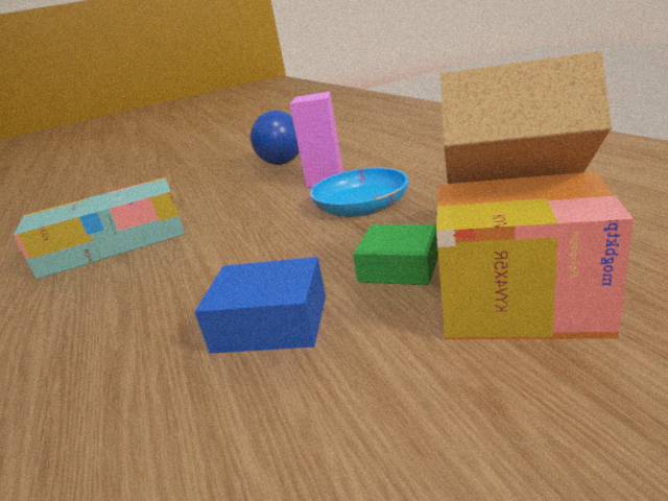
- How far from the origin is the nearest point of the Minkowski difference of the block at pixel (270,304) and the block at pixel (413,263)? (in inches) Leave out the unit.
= 0.8
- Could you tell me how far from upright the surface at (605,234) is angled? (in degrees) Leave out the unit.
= 0
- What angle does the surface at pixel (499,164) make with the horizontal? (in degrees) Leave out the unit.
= 41
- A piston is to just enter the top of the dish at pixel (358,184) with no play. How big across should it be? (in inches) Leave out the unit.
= 2.9
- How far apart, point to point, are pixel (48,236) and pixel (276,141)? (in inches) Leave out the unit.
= 8.9
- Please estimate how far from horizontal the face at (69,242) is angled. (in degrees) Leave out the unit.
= 90
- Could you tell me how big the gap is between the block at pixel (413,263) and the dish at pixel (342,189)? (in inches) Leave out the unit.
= 2.0
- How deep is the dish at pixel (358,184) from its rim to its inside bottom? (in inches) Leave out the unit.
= 0.5
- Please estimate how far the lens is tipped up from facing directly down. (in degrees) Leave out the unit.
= 63
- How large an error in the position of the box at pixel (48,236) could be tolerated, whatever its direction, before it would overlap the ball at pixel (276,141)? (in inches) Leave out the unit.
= 4.6
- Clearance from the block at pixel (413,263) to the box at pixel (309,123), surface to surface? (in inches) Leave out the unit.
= 5.6
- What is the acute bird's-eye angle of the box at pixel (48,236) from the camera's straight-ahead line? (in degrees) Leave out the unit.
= 72
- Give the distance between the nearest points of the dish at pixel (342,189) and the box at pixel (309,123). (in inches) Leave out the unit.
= 0.5
